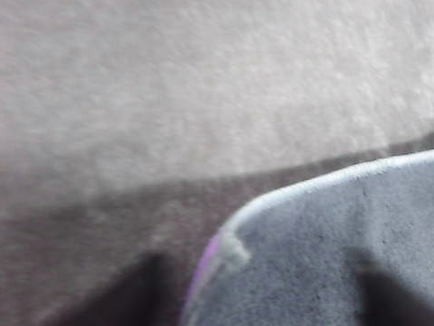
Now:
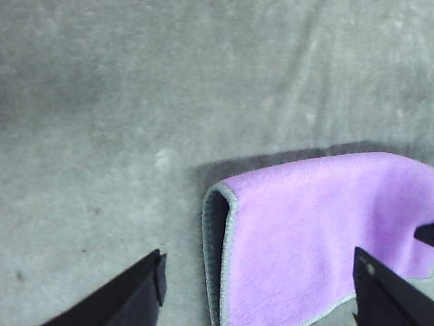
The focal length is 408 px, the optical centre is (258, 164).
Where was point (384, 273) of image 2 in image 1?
on the gripper
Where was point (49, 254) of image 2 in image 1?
out of view
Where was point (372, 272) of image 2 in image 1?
on the gripper
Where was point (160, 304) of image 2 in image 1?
on the gripper
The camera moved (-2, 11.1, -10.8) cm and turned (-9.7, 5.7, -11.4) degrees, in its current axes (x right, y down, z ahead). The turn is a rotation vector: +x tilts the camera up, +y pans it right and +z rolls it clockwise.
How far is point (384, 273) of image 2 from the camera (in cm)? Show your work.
Same point in image 1: it moves with the camera, so can't triangulate
Depth ≈ 10.8 cm
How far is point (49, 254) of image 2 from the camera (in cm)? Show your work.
Same point in image 1: out of view, so can't triangulate
Depth ≈ 19.2 cm
